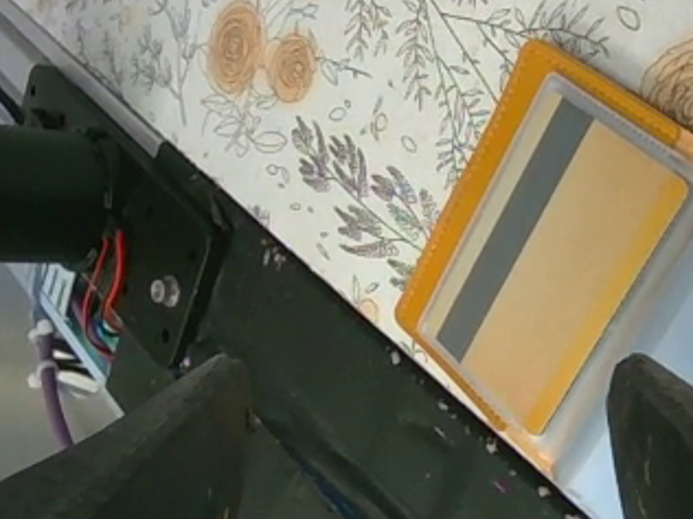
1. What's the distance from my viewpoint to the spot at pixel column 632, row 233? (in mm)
Roughly 244 millimetres.
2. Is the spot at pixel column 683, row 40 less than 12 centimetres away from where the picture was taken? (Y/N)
N
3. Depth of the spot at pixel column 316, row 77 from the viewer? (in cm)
Around 36.0 centimetres.
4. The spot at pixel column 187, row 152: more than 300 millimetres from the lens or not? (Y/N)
Y
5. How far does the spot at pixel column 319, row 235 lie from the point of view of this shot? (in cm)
Its depth is about 35.6 centimetres.
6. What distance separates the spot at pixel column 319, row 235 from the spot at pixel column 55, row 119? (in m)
Around 0.208 metres, point to point.
